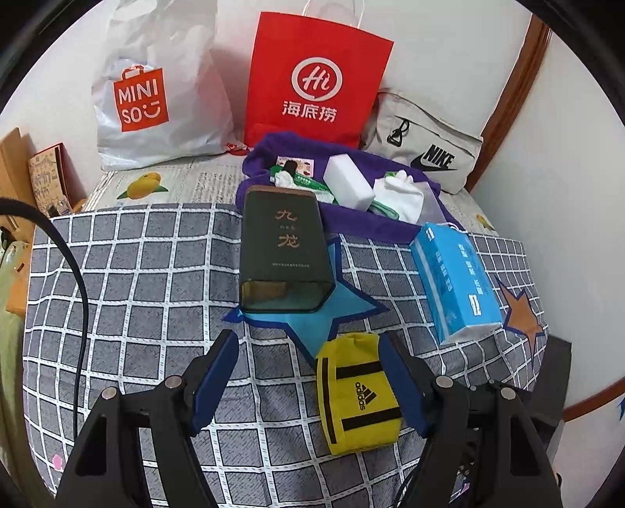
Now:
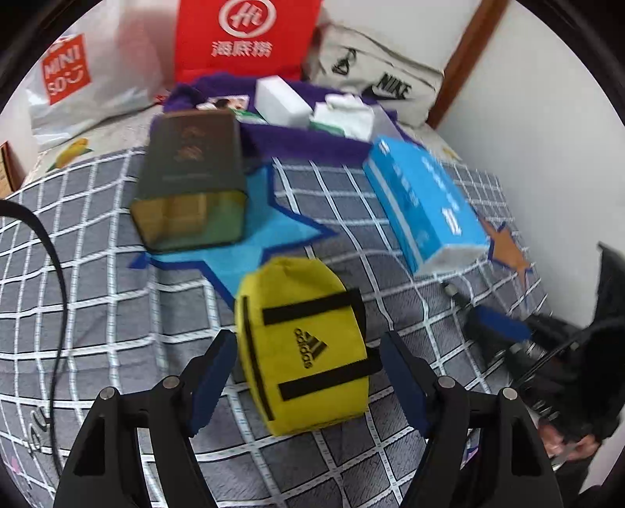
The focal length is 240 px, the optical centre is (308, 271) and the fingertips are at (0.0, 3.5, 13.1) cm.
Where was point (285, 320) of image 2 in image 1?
[350, 376]
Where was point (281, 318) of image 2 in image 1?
[347, 374]
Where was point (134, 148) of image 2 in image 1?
[218, 205]
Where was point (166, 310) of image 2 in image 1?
[258, 360]
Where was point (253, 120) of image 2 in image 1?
[323, 195]
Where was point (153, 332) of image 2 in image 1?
[249, 376]
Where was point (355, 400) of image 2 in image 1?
[389, 433]
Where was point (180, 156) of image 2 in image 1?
[281, 243]
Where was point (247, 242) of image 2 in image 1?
[321, 311]
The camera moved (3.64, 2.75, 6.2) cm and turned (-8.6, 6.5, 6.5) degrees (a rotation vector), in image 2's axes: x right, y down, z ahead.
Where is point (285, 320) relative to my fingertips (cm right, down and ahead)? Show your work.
Match in image 1: (350, 376)
Lens distortion: too large to triangulate
Estimated depth ≈ 14.4 cm
Right of the camera = (x - centre x) × depth / focal length = (285 - 308) × 14.4 / 240 = -1.4 cm
Down from the camera = (y - centre y) × depth / focal length = (320 - 271) × 14.4 / 240 = 2.9 cm
From the fingertips = (right, down, depth) - fingertips = (-1.4, 2.9, 14.4) - (0.0, 3.5, 13.1) = (-1.4, -0.6, 1.3) cm
Between the fingers? maybe
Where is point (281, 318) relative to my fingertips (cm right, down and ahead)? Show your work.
Match in image 1: (347, 374)
Lens distortion: too large to triangulate
Estimated depth ≈ 14.3 cm
Right of the camera = (x - centre x) × depth / focal length = (281 - 308) × 14.3 / 240 = -1.6 cm
Down from the camera = (y - centre y) × depth / focal length = (318 - 271) × 14.3 / 240 = 2.8 cm
From the fingertips = (right, down, depth) - fingertips = (-1.6, 2.8, 14.3) - (0.0, 3.5, 13.1) = (-1.6, -0.7, 1.2) cm
Between the fingers? maybe
